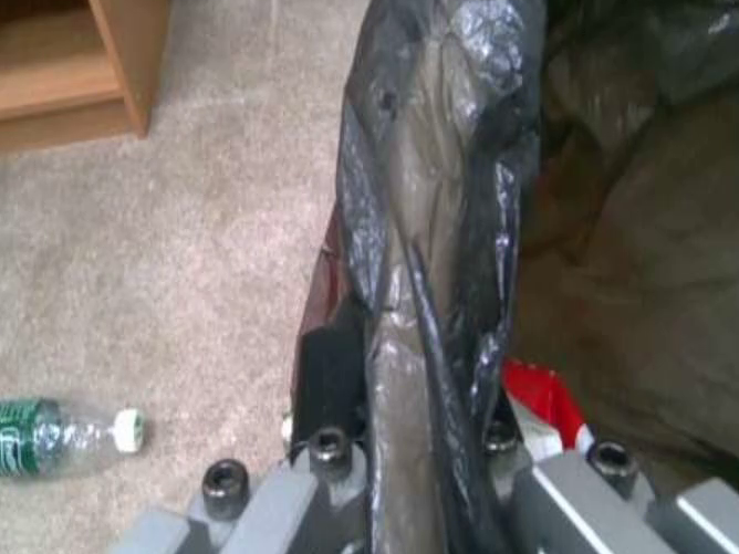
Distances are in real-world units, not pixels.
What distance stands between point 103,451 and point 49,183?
400 mm

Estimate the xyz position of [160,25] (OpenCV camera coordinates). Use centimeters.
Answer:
(-37.8, -34.2, 97.0)

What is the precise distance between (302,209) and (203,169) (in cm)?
17.5

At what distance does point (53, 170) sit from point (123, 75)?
0.168 m

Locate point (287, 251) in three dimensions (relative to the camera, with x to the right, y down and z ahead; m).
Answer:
(-0.110, -0.025, 0.725)

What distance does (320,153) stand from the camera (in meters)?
0.819

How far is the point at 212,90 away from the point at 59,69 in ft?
0.799

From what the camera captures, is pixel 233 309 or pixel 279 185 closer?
pixel 233 309

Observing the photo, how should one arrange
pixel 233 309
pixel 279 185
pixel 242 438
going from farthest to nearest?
pixel 279 185 → pixel 233 309 → pixel 242 438

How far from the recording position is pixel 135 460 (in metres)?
0.587

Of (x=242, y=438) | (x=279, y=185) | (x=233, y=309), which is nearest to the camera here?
(x=242, y=438)

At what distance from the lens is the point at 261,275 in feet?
2.314

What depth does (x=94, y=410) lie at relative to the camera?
0.589 meters

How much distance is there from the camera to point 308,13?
101.5 cm

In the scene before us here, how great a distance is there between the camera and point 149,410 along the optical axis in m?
0.615

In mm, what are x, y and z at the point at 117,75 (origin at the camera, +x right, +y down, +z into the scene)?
(-374, -224, 788)

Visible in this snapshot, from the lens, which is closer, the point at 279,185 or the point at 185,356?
the point at 185,356

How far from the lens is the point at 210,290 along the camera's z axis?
698 mm

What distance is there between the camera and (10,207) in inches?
30.98

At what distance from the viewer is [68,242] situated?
0.749m

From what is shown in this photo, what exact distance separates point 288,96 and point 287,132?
69 millimetres

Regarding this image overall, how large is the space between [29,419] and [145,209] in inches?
11.67
